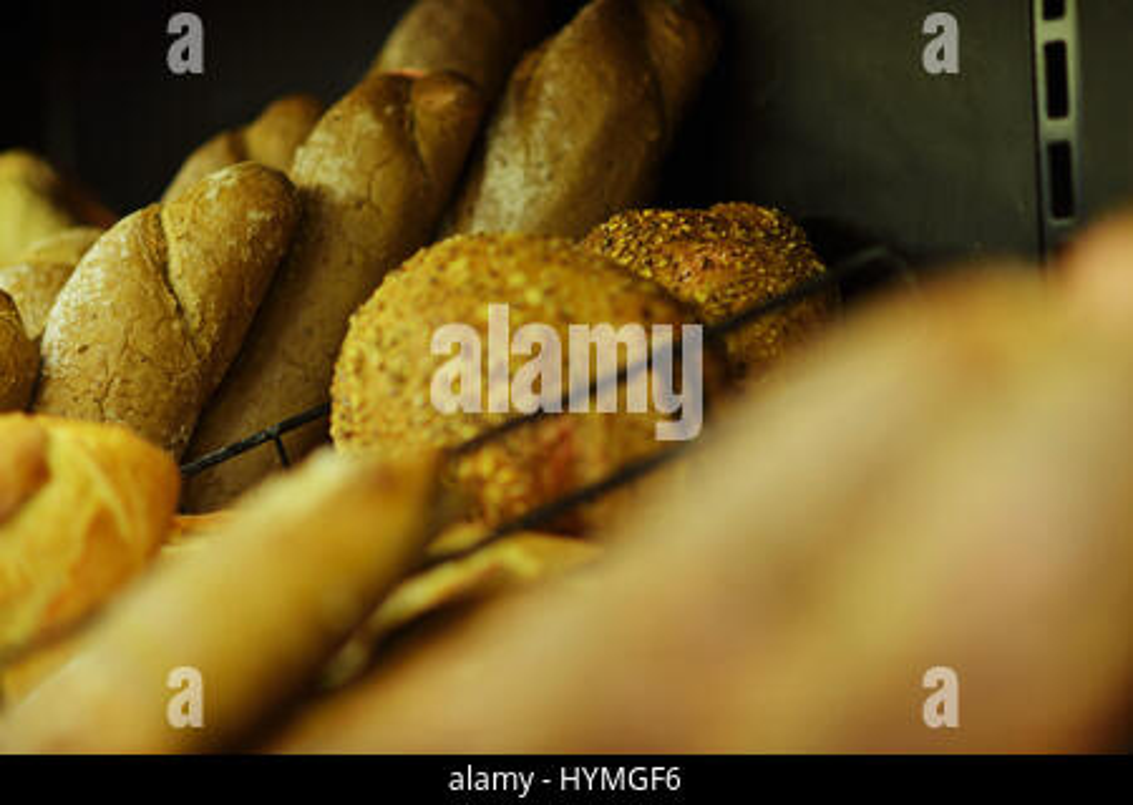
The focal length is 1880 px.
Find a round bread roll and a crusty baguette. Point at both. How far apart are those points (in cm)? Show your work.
Round bread roll: pixel (467, 295), depth ≈ 54.9 cm
Crusty baguette: pixel (338, 260), depth ≈ 87.3 cm
Difference in the image plane ≈ 8.4 cm
Depth difference = 87.3 − 54.9 = 32.4 cm
Total distance = √(difference in the image plane² + depth difference²) = √(8.4² + 32.4²) = 33.5 cm
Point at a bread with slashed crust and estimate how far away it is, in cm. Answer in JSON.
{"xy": [167, 305], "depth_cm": 81.2}
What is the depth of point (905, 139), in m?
0.738
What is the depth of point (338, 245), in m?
0.873
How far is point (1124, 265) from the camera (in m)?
0.406
